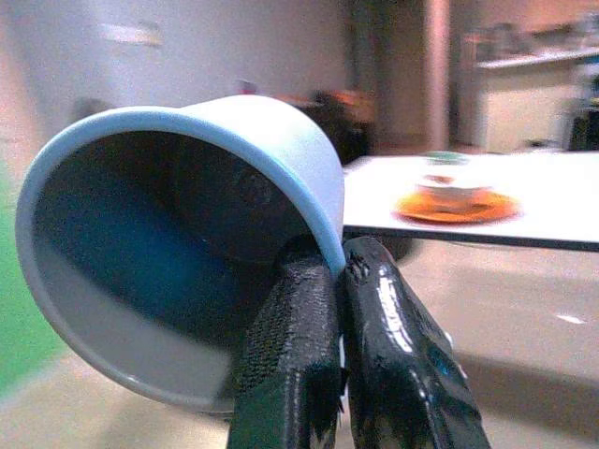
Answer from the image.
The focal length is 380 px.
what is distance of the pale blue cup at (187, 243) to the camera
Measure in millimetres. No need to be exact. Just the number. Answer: 150
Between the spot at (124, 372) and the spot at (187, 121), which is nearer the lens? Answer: spot at (187, 121)
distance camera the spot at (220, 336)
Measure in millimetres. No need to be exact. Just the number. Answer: 125
